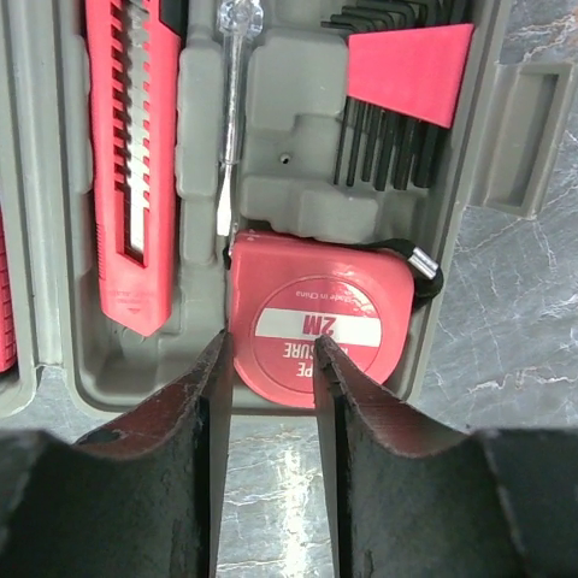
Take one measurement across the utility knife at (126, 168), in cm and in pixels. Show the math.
True size: about 2.2 cm
Edge pixels: (95, 168), (174, 168)
Size in the image = 174 - 95 = 79 px
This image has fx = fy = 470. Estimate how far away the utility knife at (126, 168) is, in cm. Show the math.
Distance from the camera = focal length * true size / size in the image = 470 * 2.2 / 79 = 13.1 cm
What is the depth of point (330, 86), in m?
0.134
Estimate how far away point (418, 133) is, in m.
0.145
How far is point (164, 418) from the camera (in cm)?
8.4
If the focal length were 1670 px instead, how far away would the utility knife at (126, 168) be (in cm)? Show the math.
Distance from the camera = focal length * true size / size in the image = 1670 * 2.2 / 79 = 46.5 cm
